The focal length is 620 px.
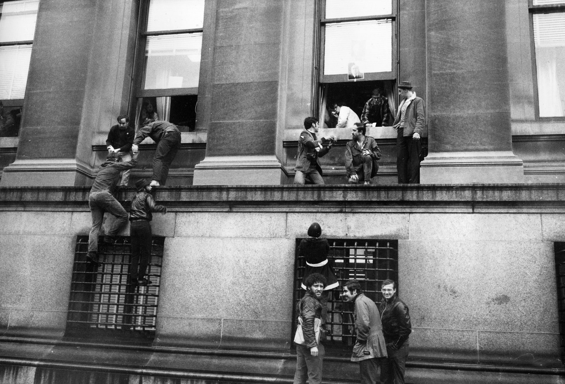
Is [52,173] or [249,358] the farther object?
[52,173]

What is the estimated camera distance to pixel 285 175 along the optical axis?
40.6ft

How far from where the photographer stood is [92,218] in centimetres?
1178

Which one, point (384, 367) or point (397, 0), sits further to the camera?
point (397, 0)

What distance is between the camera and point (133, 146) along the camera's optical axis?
11883 mm

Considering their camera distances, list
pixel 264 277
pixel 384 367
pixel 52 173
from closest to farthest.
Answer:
pixel 384 367
pixel 264 277
pixel 52 173

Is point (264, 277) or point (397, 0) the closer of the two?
point (264, 277)

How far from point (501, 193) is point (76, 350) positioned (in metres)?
7.93

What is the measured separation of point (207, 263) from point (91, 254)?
7.15 feet

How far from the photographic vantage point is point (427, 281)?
33.3 feet

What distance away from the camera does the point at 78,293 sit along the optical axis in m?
11.8

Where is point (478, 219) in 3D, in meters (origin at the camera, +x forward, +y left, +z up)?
(10.21, -3.24, -0.45)

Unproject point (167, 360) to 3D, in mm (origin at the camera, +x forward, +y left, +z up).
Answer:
(10648, 1981, -2907)

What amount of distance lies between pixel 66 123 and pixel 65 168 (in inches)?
41.7

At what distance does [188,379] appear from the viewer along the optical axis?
10273 mm

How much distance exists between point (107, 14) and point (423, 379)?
34.6 feet

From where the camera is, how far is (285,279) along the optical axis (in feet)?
35.1

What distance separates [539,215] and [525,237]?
436mm

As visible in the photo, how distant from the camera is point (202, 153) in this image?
43.3 ft

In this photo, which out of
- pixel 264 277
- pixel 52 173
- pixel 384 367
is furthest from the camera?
pixel 52 173

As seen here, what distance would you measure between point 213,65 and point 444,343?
7.02 meters

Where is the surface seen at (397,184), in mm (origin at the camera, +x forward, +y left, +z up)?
(10695, -1980, 130)

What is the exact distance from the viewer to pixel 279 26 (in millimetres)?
12477
